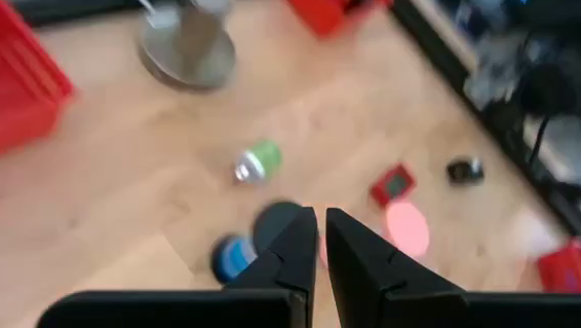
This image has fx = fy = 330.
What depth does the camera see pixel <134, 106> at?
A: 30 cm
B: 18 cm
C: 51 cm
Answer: A
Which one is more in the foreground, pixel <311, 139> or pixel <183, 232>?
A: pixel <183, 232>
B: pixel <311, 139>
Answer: A
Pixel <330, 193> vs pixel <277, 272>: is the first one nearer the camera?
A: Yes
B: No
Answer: B
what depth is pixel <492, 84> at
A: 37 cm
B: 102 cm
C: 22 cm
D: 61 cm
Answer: D
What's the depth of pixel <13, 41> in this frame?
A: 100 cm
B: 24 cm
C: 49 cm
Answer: B
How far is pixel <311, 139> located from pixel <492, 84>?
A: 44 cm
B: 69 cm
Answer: A
